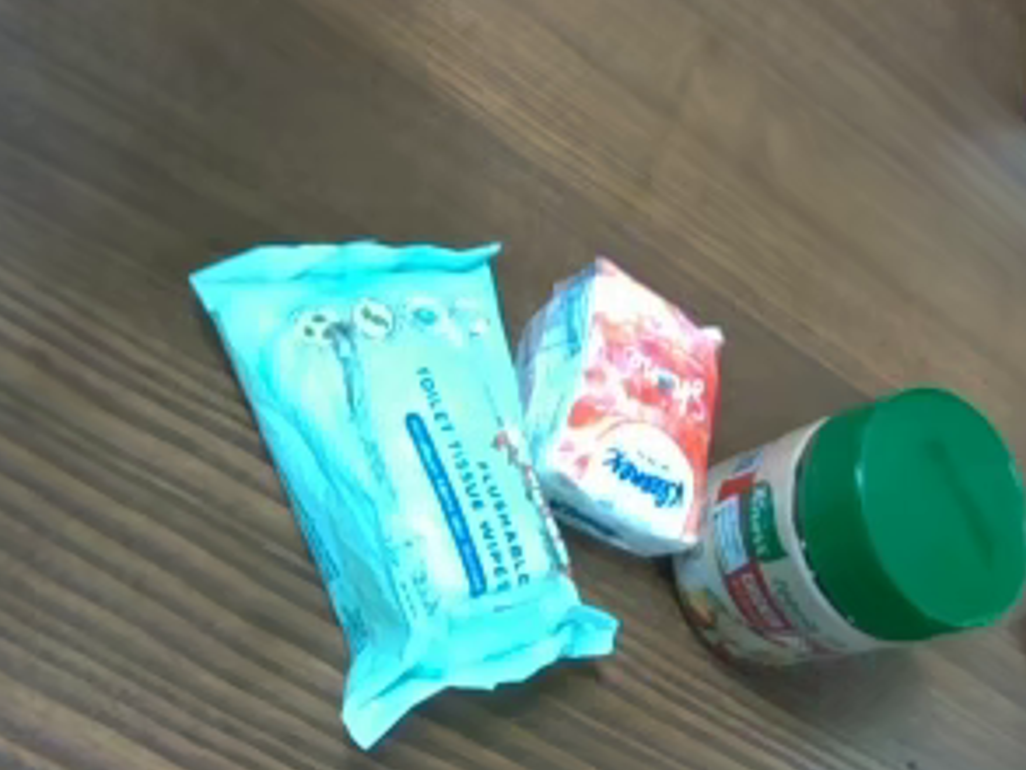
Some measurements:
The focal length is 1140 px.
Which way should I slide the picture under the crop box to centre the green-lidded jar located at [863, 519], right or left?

left

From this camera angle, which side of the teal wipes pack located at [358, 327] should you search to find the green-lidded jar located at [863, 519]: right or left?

right

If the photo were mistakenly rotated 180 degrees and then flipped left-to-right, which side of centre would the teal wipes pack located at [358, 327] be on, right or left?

left

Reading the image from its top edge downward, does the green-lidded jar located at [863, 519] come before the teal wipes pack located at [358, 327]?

no

